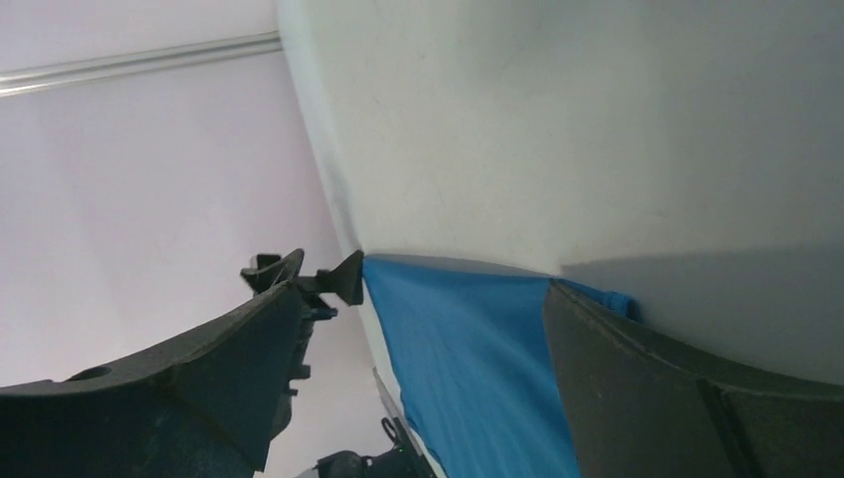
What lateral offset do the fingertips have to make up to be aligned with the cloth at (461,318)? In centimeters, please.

right: 2.3 cm

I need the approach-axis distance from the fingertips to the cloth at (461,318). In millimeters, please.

~42 mm

